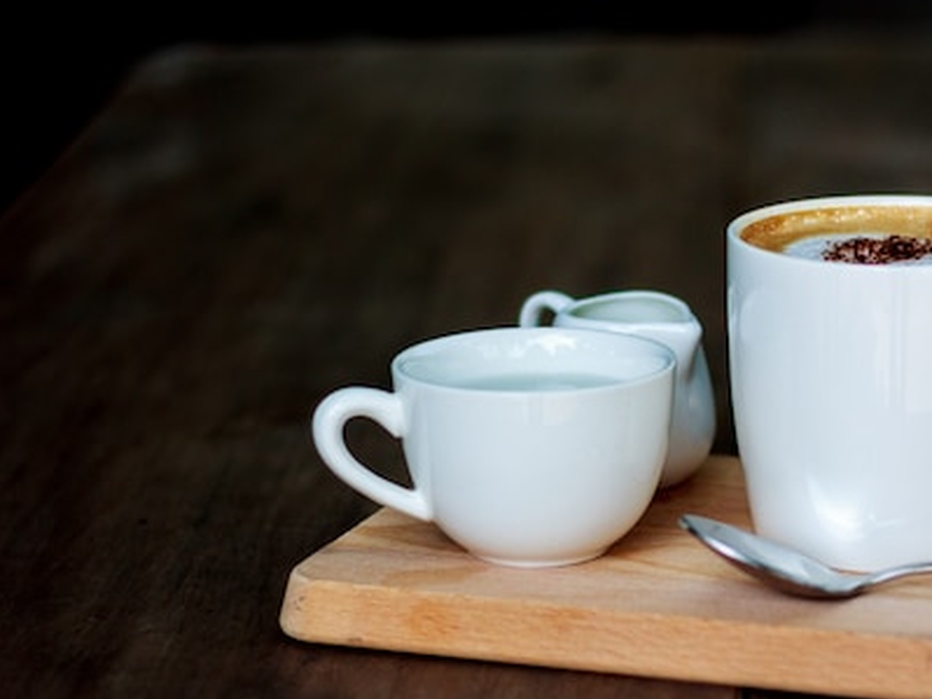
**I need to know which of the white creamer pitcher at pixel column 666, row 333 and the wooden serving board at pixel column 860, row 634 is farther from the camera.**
the white creamer pitcher

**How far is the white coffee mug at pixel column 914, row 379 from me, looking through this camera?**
701 mm

